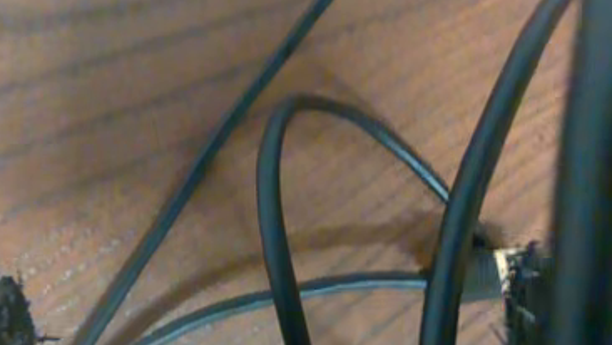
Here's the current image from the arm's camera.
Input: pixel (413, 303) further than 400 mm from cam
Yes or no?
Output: no
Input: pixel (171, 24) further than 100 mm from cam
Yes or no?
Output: yes
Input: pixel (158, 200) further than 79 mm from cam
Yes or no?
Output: yes
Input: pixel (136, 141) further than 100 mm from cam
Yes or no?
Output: yes
